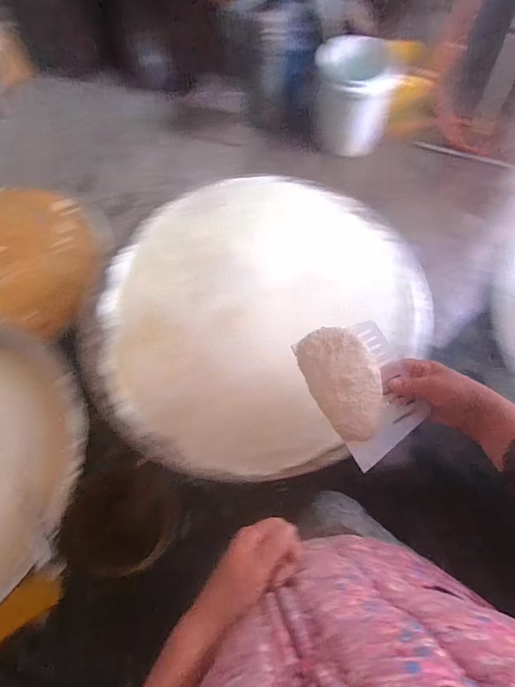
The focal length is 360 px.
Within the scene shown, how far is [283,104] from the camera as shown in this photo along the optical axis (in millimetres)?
1850

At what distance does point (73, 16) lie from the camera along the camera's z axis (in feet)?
5.917

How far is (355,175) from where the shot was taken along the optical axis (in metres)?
1.926

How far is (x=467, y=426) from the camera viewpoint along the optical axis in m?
0.435

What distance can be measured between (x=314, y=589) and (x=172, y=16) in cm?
231.0

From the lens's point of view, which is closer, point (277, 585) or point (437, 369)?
point (277, 585)

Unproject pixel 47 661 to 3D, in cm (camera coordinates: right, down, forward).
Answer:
(-46.5, 70.4, 80.4)

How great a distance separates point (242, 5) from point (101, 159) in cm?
114.8

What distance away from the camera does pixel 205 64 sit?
1846mm

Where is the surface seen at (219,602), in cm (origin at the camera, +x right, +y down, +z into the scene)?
(-3.3, 22.7, 31.8)

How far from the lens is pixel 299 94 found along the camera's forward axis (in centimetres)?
179.5

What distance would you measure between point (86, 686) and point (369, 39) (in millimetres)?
2403

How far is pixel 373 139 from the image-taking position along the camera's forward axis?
5.973 feet

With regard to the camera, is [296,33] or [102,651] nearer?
[102,651]

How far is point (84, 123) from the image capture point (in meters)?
2.141

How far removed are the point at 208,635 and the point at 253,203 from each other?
71.7 centimetres

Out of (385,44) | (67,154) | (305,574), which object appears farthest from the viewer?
(67,154)

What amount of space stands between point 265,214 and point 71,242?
0.610 metres

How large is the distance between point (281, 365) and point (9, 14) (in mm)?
2382

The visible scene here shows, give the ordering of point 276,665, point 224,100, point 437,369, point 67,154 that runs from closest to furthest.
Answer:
1. point 276,665
2. point 437,369
3. point 224,100
4. point 67,154

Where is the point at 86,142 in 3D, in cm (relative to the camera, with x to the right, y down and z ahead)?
(-103.3, -121.5, 220.2)

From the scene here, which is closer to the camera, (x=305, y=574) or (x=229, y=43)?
(x=305, y=574)

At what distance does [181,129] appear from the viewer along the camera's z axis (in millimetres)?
2087
